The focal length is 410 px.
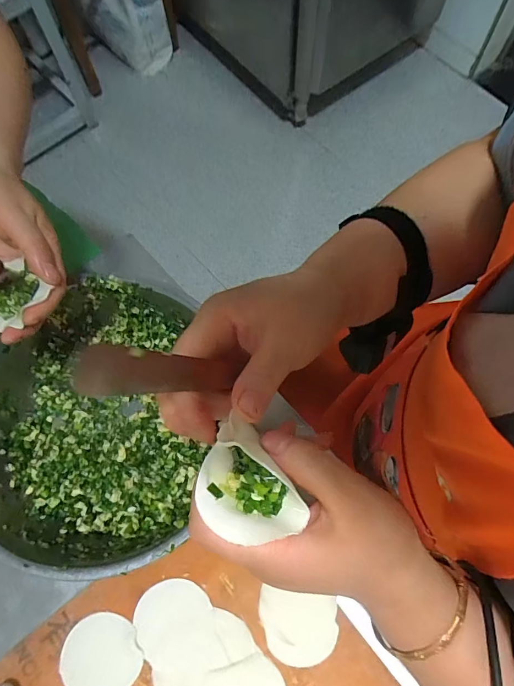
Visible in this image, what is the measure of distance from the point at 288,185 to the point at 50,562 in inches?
50.12

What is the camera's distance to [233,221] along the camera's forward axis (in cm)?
132.1

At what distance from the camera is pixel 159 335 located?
0.47 metres

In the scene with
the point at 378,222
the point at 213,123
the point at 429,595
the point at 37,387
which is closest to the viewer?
the point at 429,595

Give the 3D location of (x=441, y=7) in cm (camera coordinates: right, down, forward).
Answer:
(53.6, -95.3, 131.9)

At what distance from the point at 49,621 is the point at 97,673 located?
0.222 feet

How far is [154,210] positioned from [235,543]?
4.372 feet

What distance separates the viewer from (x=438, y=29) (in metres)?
1.42

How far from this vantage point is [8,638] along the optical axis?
0.37 m

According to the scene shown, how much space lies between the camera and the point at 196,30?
1569mm

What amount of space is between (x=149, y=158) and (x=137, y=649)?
5.187ft

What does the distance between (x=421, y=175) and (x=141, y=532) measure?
0.41 m

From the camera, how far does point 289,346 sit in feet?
0.74

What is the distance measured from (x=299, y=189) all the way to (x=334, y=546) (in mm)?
1320

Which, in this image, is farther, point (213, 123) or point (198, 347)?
point (213, 123)

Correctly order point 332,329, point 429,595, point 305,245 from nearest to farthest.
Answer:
point 429,595, point 332,329, point 305,245

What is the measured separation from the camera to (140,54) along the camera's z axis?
151.4 cm

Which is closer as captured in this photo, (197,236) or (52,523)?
(52,523)

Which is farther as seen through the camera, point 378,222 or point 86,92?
point 86,92

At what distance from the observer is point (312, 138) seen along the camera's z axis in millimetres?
1450

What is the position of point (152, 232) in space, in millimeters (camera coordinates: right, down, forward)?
(-315, -321, 1292)

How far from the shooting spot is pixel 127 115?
1529 mm

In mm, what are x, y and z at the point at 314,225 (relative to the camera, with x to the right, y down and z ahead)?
(175, -344, 1294)
